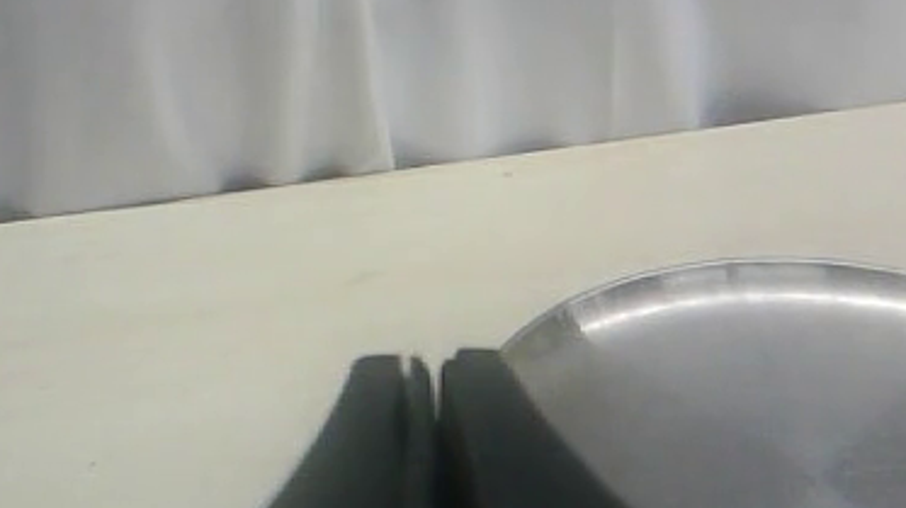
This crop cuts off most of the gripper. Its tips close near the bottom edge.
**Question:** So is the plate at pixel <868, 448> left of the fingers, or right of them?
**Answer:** Easy: right.

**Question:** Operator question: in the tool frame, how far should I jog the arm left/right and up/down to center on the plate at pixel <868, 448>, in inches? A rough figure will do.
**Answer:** Shift 6 in to the right and 7 in down.

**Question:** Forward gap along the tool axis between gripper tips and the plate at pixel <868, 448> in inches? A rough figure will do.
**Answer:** About 11 in, forward only.

